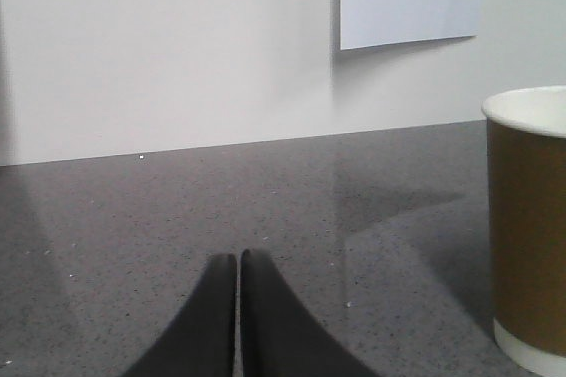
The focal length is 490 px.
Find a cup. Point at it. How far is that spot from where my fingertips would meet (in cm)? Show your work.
Where the fingertips would meet: at (237, 282), depth ≈ 12.0 cm
Cup: at (528, 241), depth ≈ 23.2 cm
Ahead = object depth − fingertip depth = 23.2 − 12.0 = 11.2 cm
Right of the fingertips ≈ 13.6 cm
Down from the fingertips ≈ 0.8 cm
Distance = √(ahead² + right² + down²) = √(11.2² + 13.6² + 0.8²) = 17.6 cm
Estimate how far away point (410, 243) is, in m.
0.376
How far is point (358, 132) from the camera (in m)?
0.668
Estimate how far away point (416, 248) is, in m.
0.369
